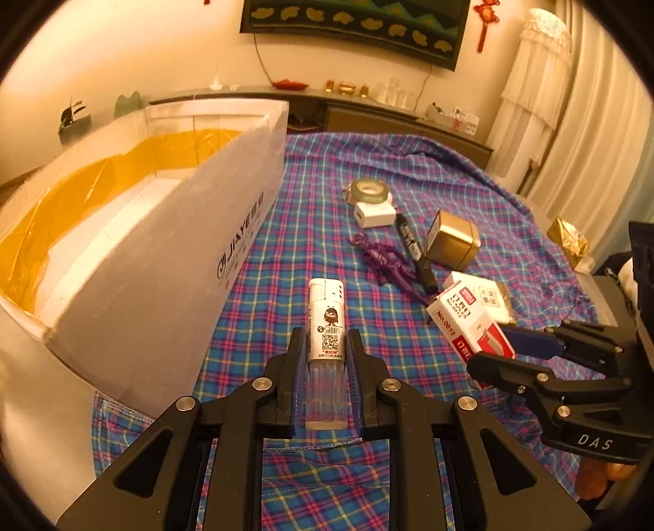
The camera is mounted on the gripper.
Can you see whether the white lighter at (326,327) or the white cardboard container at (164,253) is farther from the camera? The white lighter, by depth.
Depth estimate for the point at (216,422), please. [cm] It's about 6.3 centimetres away.
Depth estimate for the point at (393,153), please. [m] About 0.483 metres.
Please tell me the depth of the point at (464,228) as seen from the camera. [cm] 24.7 centimetres from the camera.
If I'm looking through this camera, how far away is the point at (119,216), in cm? The point at (119,216) sits about 25.1 centimetres away.
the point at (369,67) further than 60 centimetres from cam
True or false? true
